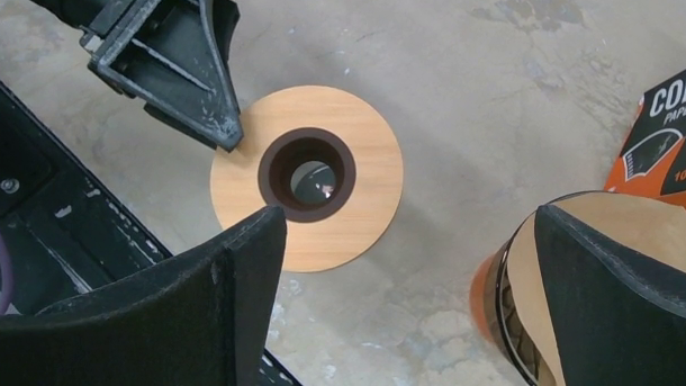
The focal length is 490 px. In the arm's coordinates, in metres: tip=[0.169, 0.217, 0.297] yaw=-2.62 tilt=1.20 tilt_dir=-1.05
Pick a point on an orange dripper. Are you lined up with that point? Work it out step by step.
Orange dripper: at (503, 307)
Where the gripper would land if it went straight down: (407, 281)
Offset right in the picture ≈ 0.044 m
Offset up in the picture ≈ -0.025 m
Picture right, in the arm's axes = (cos(yaw), sin(yaw)) = (cos(-2.62), sin(-2.62)) = (-0.867, -0.498)
Picture up, in the arm's axes = (-sin(yaw), cos(yaw)) = (0.498, -0.867)
Move = offset right · picture right + offset up · picture up = 0.044 · (-0.867, -0.498) + (-0.025) · (0.498, -0.867) = (-0.051, 0.000) m
Goal = tip + move = (0.169, 0.217) + (-0.051, 0.000) = (0.118, 0.217) m
Length of the move = √((-0.051)² + 0.000²) = 0.051 m
Lined up (within 0.02 m)? 0.051 ≥ 0.02, so no
